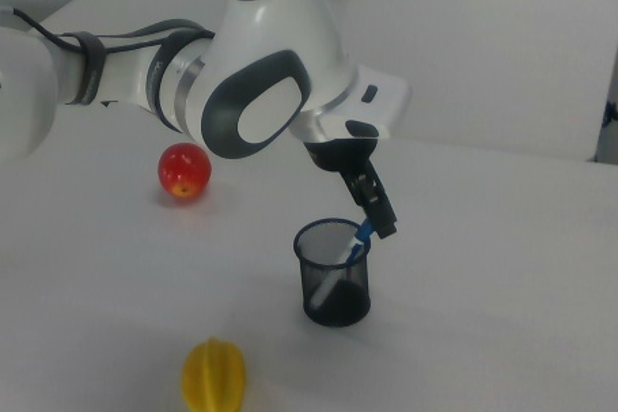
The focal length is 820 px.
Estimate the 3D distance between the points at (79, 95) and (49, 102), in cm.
13.9
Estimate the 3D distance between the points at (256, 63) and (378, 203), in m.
0.227
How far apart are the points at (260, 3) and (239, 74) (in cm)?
6.3
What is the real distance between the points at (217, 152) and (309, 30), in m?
0.135
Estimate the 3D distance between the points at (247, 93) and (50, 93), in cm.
17.8
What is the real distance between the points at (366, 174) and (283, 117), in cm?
16.7
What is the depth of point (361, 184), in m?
0.861
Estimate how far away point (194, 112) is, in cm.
72.1
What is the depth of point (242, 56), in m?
0.714
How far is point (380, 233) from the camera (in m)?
0.928
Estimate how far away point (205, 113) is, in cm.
71.3
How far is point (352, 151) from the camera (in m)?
0.837
